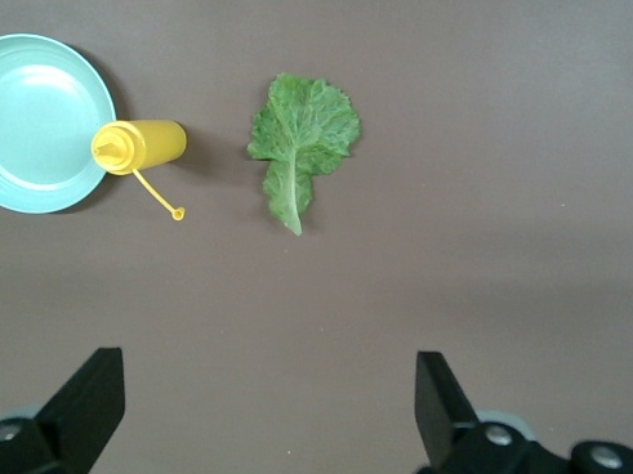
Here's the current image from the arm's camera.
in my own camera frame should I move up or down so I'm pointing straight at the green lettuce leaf That's a move up.
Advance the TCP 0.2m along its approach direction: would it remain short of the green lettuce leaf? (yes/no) Yes.
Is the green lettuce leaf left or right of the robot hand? The answer is right.
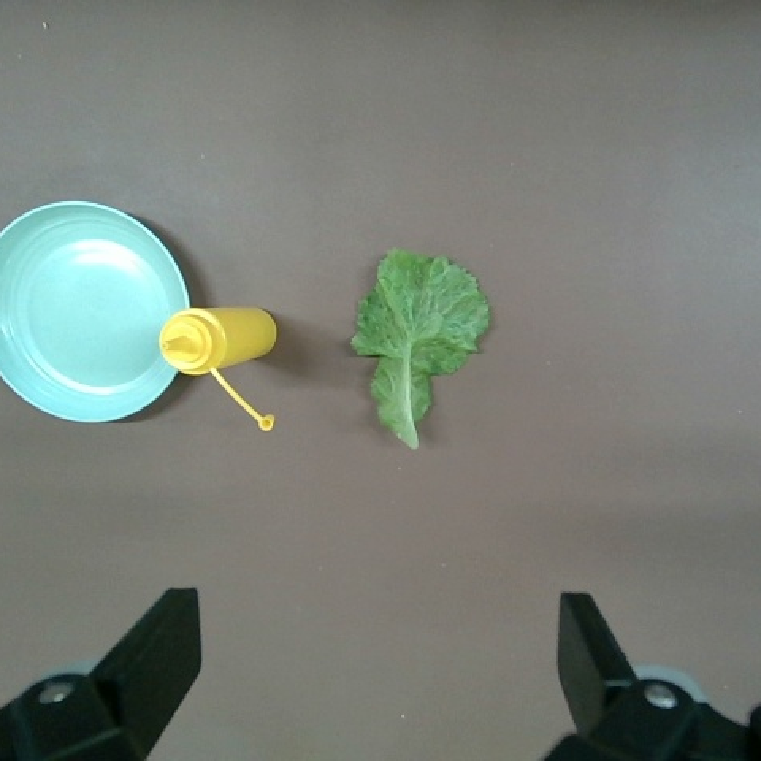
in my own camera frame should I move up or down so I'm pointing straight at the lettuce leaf That's a move up.
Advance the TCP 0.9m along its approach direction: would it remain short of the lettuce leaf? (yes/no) No.
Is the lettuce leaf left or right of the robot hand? The answer is right.
